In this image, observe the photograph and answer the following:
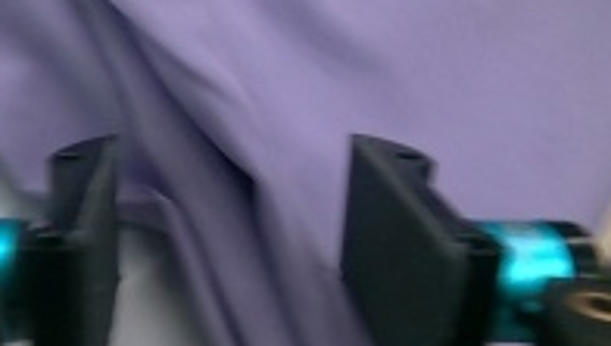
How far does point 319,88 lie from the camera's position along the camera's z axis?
0.480ft

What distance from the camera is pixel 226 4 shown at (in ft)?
0.481

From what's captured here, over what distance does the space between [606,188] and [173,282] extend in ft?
0.383

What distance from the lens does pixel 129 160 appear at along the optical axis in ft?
0.364

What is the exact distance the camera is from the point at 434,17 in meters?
0.178

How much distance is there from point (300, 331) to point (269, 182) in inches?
0.95

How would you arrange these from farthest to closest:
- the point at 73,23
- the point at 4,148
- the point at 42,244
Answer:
1. the point at 73,23
2. the point at 4,148
3. the point at 42,244

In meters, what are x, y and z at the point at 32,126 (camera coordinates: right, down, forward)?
(-0.044, -0.008, 0.103)

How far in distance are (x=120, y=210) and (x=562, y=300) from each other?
59 millimetres

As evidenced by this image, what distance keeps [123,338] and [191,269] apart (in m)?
0.019

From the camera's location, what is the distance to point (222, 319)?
0.327 feet

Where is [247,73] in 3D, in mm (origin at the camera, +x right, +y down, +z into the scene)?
(-12, -20, 136)

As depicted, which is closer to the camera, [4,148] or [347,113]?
[4,148]

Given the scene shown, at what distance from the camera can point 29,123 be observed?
10.3cm

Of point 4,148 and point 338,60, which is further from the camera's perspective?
point 338,60

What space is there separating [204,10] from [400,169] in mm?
59

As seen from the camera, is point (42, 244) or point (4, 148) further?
point (4, 148)

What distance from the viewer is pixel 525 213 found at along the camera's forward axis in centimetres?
15.4

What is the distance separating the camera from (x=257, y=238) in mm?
110

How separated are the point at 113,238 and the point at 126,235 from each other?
12 mm

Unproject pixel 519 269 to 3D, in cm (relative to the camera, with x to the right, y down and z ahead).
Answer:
(2.3, 1.1, 8.2)

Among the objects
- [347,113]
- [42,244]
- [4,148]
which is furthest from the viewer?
[347,113]

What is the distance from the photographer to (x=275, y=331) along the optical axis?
10.2 centimetres
